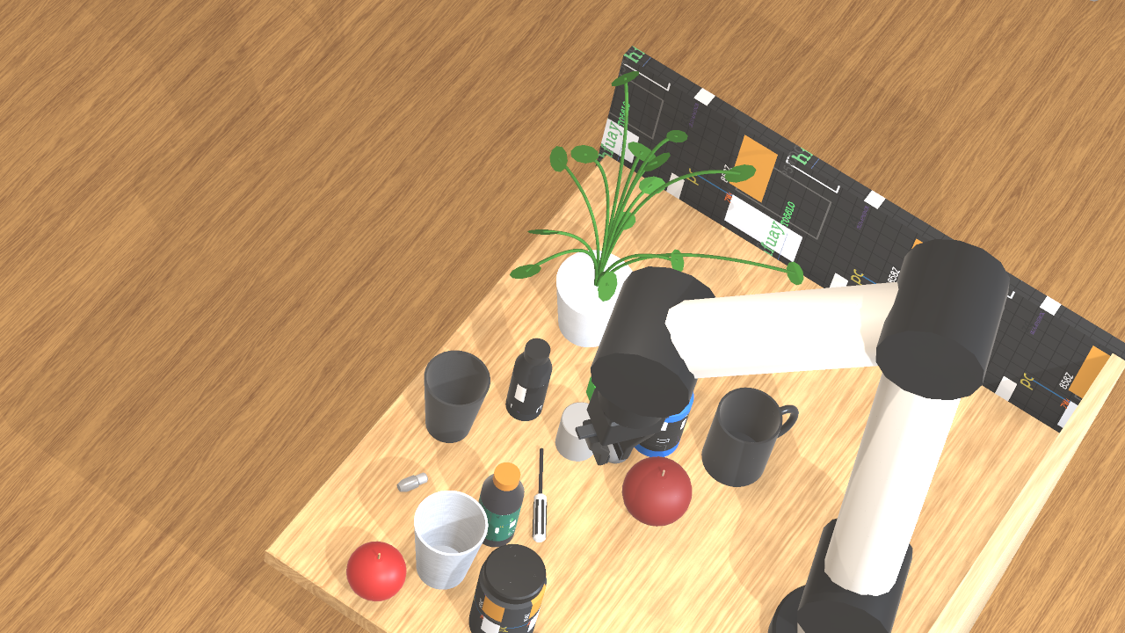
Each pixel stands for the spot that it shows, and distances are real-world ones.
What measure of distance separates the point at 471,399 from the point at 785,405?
37.1cm

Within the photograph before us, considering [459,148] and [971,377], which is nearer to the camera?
[971,377]

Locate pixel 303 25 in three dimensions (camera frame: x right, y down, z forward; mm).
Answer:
(-412, -464, 4271)

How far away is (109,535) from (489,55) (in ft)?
3.442

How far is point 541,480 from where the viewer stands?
3.152 metres

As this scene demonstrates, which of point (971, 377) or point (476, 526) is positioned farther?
point (476, 526)

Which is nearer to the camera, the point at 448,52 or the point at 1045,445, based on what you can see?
the point at 1045,445

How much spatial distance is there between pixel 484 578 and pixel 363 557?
0.509ft

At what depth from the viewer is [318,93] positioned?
419.9 cm

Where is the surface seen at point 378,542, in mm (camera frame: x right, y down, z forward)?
(-208, 255, 3028)

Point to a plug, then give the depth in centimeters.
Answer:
(411, 482), 312.0 centimeters

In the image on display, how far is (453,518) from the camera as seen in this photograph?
3.051 m

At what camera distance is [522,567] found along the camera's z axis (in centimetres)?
294.7

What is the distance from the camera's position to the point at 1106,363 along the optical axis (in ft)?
10.286

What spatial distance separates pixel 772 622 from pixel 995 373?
463 mm

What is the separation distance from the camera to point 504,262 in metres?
4.072

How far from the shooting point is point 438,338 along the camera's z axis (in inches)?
156.71

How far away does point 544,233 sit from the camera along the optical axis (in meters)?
3.107
